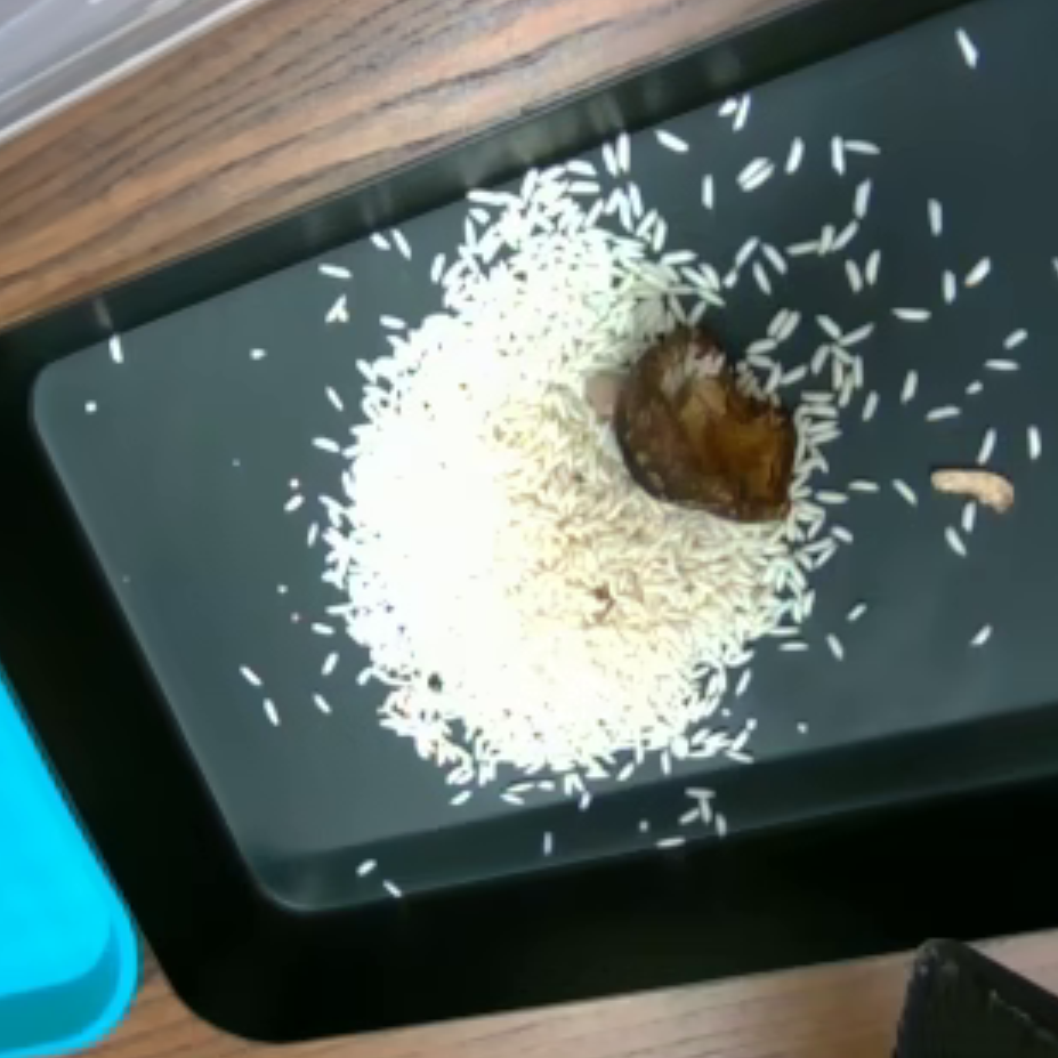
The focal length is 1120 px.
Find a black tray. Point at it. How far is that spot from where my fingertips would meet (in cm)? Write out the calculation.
Where the fingertips would meet: at (398, 999), depth ≈ 9.5 cm
Black tray: at (1039, 782), depth ≈ 25.6 cm
Ahead = object depth - fingertip depth = 25.6 - 9.5 = 16.1 cm
Right of the fingertips ≈ 14.8 cm
Down from the fingertips ≈ 1.0 cm
Total distance = sqrt(ahead^2 + right^2 + down^2) = sqrt(16.1^2 + 14.8^2 + 1.0^2) = 21.9 cm
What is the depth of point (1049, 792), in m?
0.26
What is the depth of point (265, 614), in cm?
28.2
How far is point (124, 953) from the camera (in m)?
0.33
